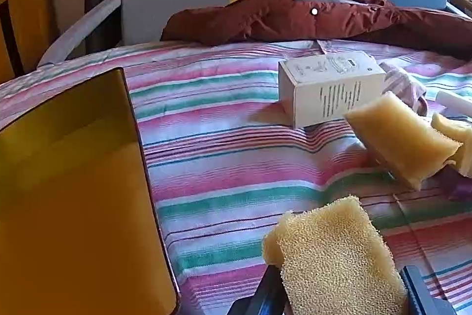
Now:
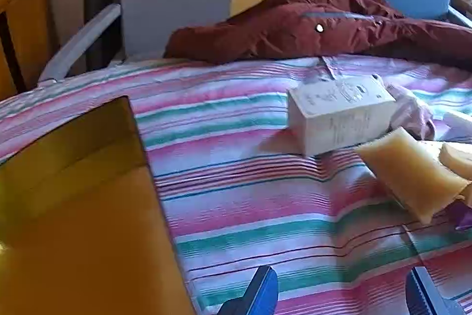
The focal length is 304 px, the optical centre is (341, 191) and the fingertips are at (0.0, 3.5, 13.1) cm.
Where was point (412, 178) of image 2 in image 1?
[400, 139]
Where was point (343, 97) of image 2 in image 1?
[334, 69]
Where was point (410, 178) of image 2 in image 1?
[398, 138]
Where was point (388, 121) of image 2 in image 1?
[379, 95]
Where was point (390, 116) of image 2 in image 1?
[381, 90]
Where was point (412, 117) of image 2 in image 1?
[404, 92]
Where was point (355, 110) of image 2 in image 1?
[345, 81]
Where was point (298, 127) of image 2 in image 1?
[289, 99]
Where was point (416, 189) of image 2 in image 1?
[404, 150]
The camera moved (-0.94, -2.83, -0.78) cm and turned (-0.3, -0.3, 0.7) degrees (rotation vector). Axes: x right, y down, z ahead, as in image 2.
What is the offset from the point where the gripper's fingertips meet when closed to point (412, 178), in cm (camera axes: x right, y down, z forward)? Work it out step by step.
Same point in image 1: (400, 139)
Lens distortion: small
With the camera's turn undone = (400, 139) rotated by (0.3, 0.3, -0.7) degrees = (401, 137)
Parallax in y = 137 - 178 = -41 px
Pixels from centre = 137 - 191 = -54 px
Depth = (focal length · move down - pixels from centre · move ahead) / parallax = (304 · (-2.83) - (-54) · (-0.78)) / (-41) = (-860.32 - 42.12) / (-41) = -902.44 / (-41) = 22.0 cm
Right of the camera ≈ 5.3 cm
Down from the camera ≈ -1.0 cm
Offset = (right, down, depth) - fingertips = (5.3, -1.0, 22.0) - (0.0, 3.5, 13.1) = (5.3, -4.5, 8.9) cm
Between the fingers? no
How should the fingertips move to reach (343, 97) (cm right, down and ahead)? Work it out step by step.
Same point in image 1: (334, 69)
Lens distortion: too large to triangulate
Estimated depth ≈ 28.1 cm
Right of the camera ≈ 0.3 cm
Down from the camera ≈ -9.0 cm
Offset = (right, down, depth) - fingertips = (0.3, -9.0, 28.1) - (0.0, 3.5, 13.1) = (0.3, -12.5, 15.0) cm
Between the fingers? no
